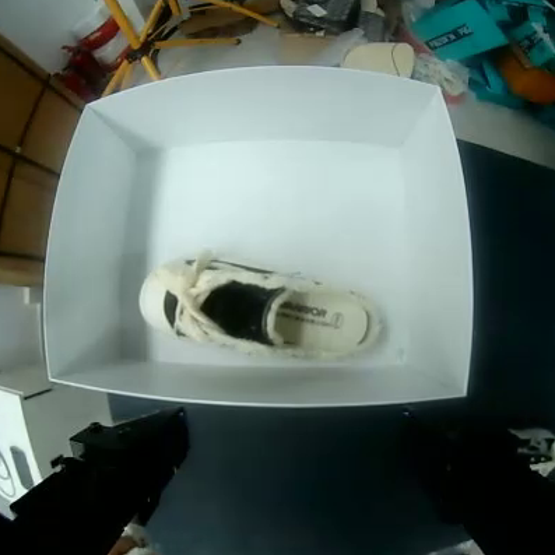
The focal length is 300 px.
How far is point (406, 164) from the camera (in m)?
0.325
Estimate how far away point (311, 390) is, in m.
0.244
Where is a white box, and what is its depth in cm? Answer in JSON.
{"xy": [319, 174], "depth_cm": 34.4}
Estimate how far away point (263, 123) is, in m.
0.307
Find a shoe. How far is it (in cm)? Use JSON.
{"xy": [204, 299], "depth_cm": 27.9}
